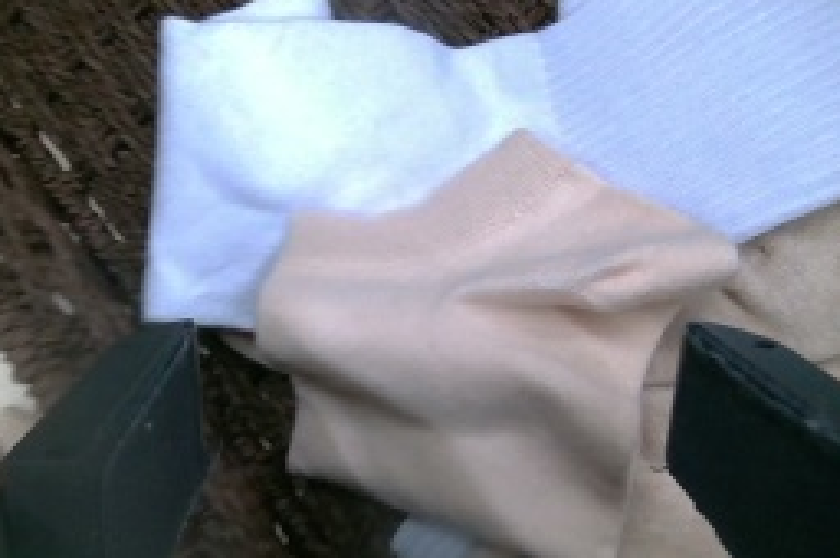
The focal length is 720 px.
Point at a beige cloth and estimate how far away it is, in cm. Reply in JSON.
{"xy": [467, 313], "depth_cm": 14.2}
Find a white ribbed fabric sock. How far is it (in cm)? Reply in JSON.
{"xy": [743, 83], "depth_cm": 14.7}
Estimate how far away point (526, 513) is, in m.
0.147
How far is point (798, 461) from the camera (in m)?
0.075
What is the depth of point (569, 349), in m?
0.140
